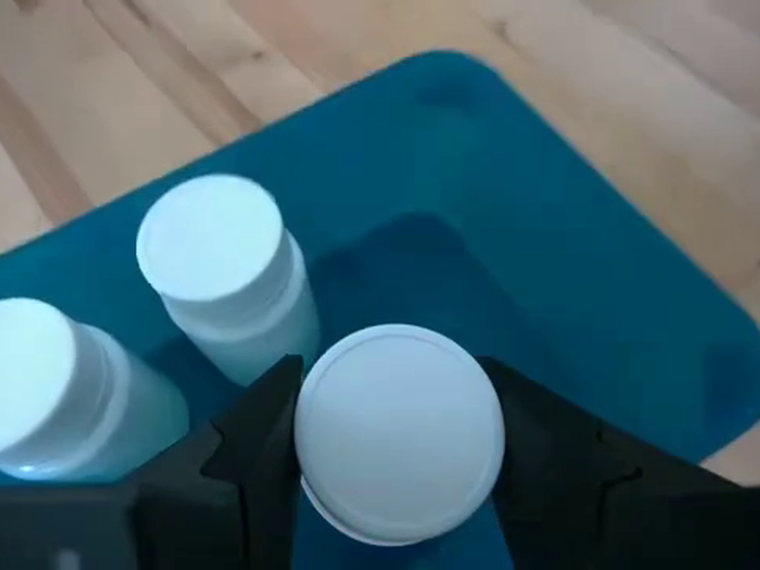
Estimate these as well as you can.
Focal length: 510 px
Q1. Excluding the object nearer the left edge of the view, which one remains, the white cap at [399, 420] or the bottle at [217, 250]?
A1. the white cap

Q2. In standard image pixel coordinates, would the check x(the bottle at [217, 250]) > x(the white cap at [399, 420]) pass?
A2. no

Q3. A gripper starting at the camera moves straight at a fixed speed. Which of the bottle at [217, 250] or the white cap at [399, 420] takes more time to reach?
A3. the bottle

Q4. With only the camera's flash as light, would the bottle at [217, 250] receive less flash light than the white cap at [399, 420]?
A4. yes

